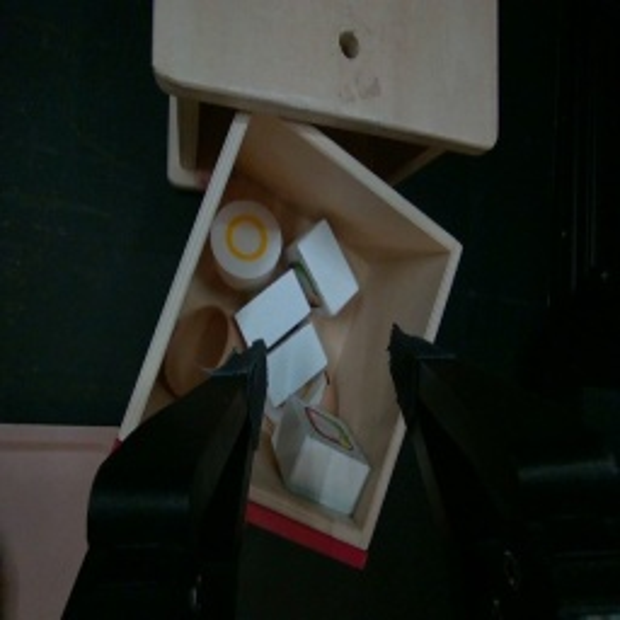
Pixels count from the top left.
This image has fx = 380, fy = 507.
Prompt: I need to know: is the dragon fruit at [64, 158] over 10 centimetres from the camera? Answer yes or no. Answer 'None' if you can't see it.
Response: None

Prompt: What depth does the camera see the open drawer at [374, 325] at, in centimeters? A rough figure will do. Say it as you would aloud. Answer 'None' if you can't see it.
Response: twenty-two centimetres

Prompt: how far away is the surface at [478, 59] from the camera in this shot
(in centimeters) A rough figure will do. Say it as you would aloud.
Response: seventeen centimetres

